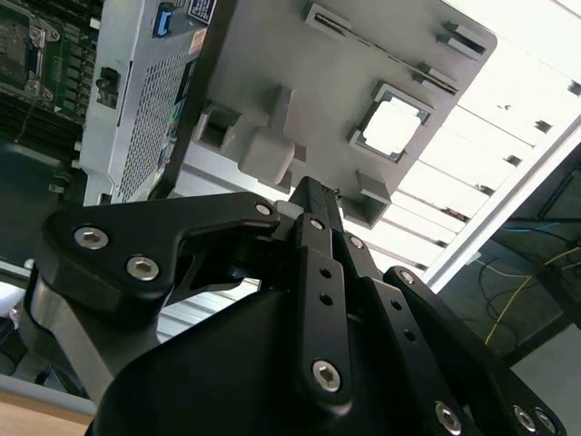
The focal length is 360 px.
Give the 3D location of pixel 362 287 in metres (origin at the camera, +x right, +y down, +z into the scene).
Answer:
(0.021, 0.020, 0.101)

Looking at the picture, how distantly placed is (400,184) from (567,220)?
121.9 cm

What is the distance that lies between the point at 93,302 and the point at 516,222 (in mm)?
1483

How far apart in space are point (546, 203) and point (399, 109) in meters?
1.265

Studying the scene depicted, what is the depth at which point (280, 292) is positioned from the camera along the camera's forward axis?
0.296ft

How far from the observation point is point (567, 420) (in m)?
1.455

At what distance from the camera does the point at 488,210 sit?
40.1cm

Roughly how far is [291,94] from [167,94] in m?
0.116

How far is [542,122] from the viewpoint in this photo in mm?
348

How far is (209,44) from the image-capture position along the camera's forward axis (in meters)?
0.307

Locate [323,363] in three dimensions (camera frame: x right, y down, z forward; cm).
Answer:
(0.6, 2.7, 6.5)

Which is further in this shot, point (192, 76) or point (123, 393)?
point (192, 76)

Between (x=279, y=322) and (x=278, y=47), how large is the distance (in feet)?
0.956

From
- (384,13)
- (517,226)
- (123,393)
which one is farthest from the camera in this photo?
(517,226)

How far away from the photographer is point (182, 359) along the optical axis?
0.202ft

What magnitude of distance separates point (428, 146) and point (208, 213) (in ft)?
1.046

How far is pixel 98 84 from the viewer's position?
0.177 meters

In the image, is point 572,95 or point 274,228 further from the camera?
point 572,95

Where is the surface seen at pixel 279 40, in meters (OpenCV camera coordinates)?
(-0.009, -0.153, 0.312)

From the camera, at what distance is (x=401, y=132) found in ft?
1.099

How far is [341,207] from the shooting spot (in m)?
0.378

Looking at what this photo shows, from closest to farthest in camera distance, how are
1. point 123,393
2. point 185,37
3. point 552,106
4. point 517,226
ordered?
point 123,393, point 185,37, point 552,106, point 517,226
